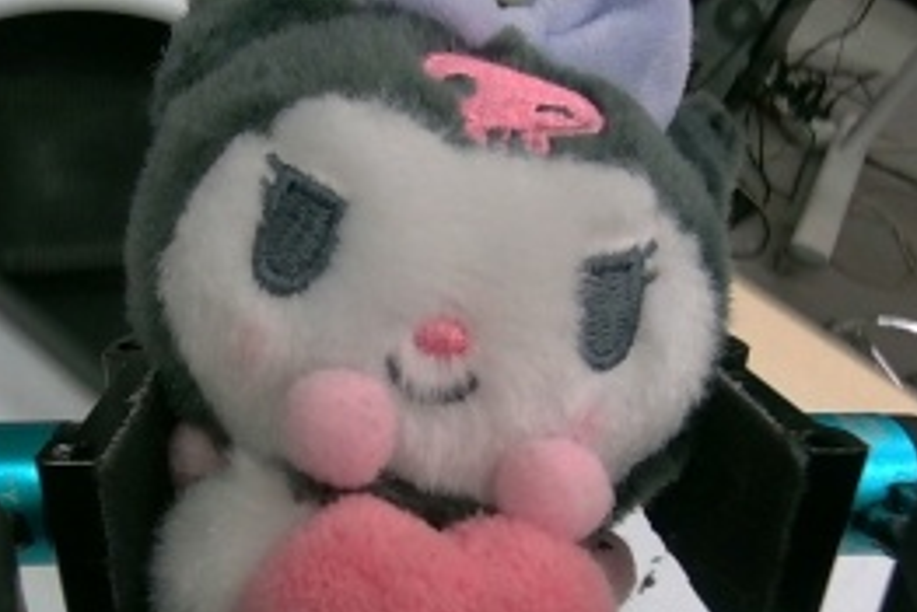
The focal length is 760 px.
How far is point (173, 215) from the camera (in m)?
0.081
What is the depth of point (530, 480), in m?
0.072
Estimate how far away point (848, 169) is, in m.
1.442
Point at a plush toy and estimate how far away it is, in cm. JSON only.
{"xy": [425, 260], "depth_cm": 7.2}
